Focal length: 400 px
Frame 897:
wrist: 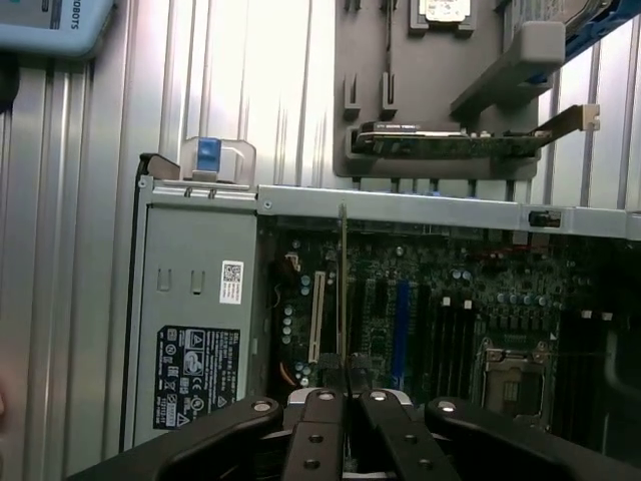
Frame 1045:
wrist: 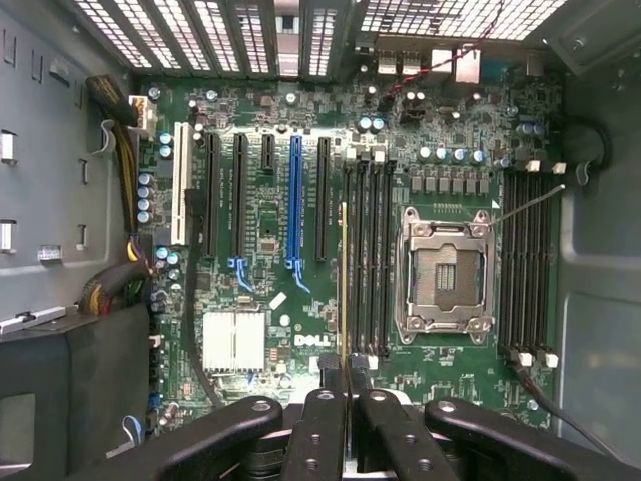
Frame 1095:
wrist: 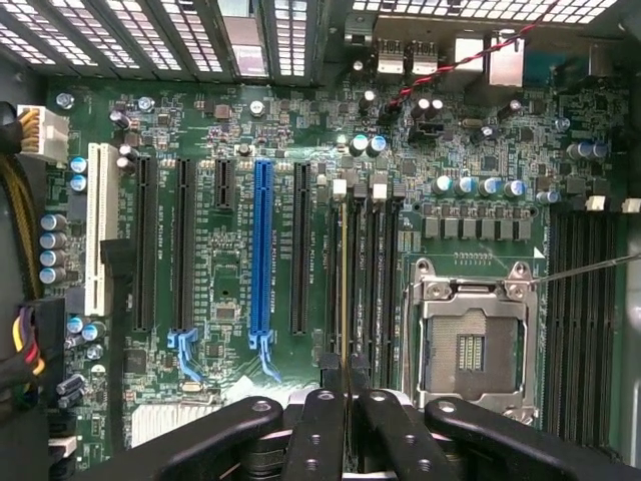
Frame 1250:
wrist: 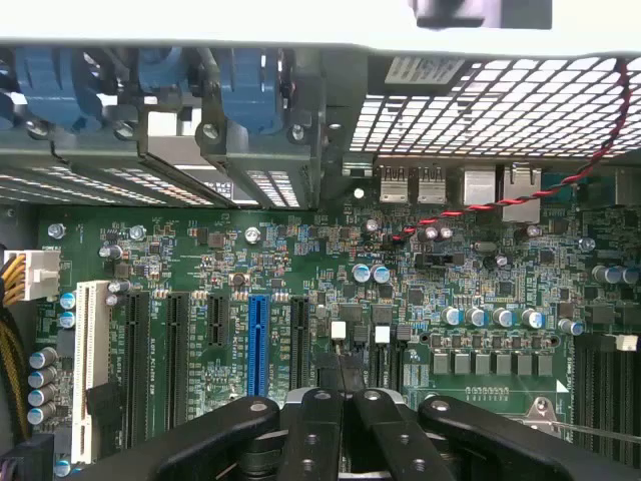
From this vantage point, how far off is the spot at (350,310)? Around 7.7 inches.
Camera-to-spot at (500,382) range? Close to 7.8 inches.
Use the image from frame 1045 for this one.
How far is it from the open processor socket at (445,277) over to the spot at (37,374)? I get 10.1 inches.
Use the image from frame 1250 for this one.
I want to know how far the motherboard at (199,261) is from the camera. Around 7.9 inches.
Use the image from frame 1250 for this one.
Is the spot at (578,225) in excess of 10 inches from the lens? No.
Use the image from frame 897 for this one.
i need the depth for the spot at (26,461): 15.7 inches or so.
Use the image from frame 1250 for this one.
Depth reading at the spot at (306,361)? Estimated at 7.7 inches.
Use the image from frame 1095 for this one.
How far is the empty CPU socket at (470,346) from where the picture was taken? 8.5 inches or so.
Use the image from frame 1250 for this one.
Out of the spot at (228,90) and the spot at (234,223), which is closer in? It looks like the spot at (228,90) is nearer.
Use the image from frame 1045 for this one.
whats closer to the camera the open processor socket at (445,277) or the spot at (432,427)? the spot at (432,427)
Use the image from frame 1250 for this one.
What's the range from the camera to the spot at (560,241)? That's 7.9 inches.
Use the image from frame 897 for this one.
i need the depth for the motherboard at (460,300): 14.6 inches.
